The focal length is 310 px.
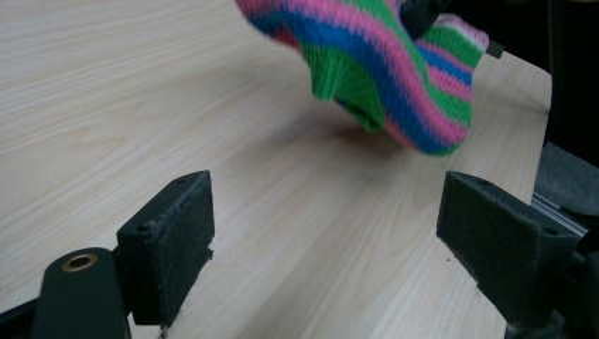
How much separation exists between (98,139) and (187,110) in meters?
0.06

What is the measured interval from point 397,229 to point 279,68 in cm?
17.4

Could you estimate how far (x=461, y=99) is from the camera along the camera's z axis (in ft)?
0.61

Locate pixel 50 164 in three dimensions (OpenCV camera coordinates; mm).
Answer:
(-138, -3, 168)

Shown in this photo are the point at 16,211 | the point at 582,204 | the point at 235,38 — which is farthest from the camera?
the point at 582,204

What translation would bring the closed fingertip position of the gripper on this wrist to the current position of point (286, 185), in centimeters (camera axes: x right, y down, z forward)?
(-1.8, 0.3, 8.0)

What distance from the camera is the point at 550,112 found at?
1.115 feet

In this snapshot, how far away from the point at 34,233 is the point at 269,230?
0.366 ft

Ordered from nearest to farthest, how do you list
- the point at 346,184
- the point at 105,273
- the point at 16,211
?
the point at 105,273
the point at 16,211
the point at 346,184

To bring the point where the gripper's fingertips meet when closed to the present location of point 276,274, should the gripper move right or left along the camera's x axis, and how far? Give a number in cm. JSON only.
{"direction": "left", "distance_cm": 2.2}

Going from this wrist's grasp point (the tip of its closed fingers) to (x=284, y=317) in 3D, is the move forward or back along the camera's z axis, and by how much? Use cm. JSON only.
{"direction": "forward", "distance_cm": 3.0}

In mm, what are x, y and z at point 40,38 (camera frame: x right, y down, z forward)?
(-199, -100, 233)

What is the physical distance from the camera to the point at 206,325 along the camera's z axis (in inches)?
5.31

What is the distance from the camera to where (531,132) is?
0.977 ft

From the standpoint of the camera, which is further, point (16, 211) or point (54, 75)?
point (54, 75)

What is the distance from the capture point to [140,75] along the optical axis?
0.758 ft

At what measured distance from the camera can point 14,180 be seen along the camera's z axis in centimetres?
15.8

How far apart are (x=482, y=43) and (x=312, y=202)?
15.3 cm

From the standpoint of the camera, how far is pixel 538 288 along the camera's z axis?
0.06 meters

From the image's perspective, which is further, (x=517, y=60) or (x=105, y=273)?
(x=517, y=60)

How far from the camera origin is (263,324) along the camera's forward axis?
0.14 meters

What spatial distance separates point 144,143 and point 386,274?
6.46 inches

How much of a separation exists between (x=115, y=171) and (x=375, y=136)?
0.594ft

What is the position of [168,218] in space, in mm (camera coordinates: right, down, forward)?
(-30, 11, 70)

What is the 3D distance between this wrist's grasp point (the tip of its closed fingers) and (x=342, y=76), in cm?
6.6

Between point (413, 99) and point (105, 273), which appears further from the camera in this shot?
point (413, 99)

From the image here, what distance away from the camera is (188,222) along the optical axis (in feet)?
0.26
